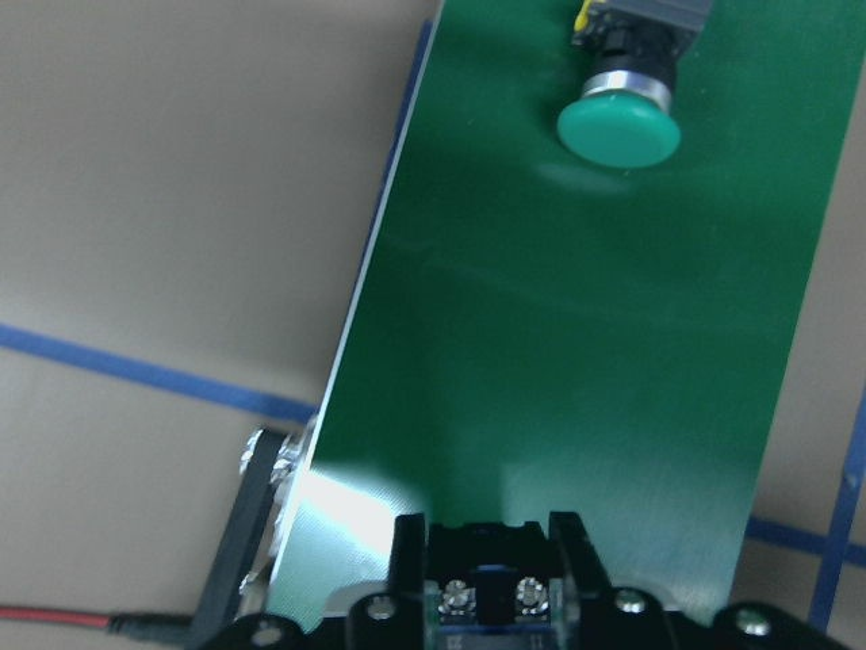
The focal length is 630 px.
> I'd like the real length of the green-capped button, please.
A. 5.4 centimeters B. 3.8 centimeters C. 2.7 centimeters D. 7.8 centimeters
B
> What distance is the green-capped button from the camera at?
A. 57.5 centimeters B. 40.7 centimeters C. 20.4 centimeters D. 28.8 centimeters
C
